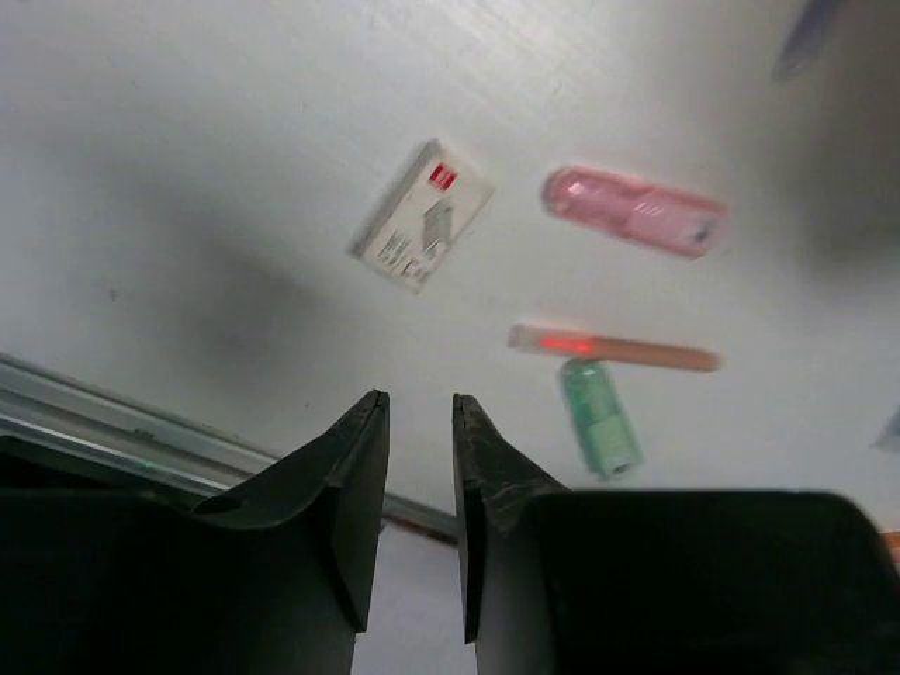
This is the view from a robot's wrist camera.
side-to-side offset of the translucent pink plastic marker at [677, 221] from fingertips
(Unit: m) No need to be exact. Return JSON. Count right as positive. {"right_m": 0.11}
Along the gripper's pointing direction, would the small cream staple box at [423, 217] lie beyond a 0.05 metres advance? Return JSON. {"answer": true}
Within 0.009 metres, is the end effector aimed at the small cream staple box at [423, 217]? Return JSON. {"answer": false}
How much distance separates the camera from the translucent pink plastic marker at [677, 221] in m? No need to be exact. Return JSON. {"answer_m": 0.25}
